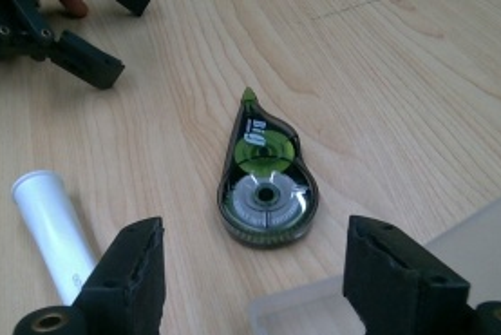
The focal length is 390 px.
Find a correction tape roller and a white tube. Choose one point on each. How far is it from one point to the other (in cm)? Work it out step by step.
Correction tape roller: pixel (264, 178), depth ≈ 19.4 cm
White tube: pixel (55, 234), depth ≈ 18.1 cm
Gap in the image plane ≈ 10.2 cm
Depth gap = 19.4 − 18.1 = 1.3 cm
Total distance = √(gap in the image plane² + depth gap²) = √(10.2² + 1.3²) = 10.3 cm
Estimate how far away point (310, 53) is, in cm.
25.9
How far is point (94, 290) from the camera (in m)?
0.07
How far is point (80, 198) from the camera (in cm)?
21.7
